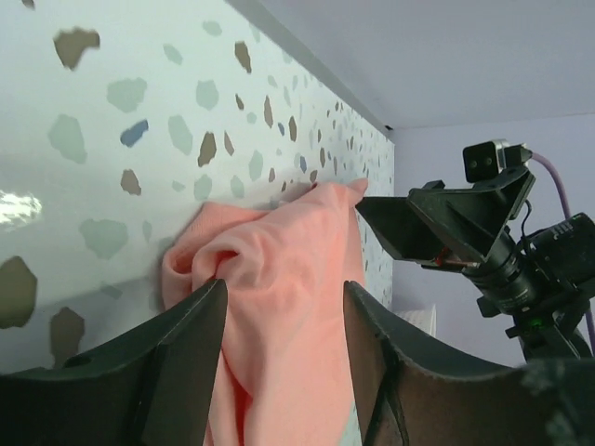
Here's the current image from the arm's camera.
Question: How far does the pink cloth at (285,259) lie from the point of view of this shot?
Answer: 7.3 inches

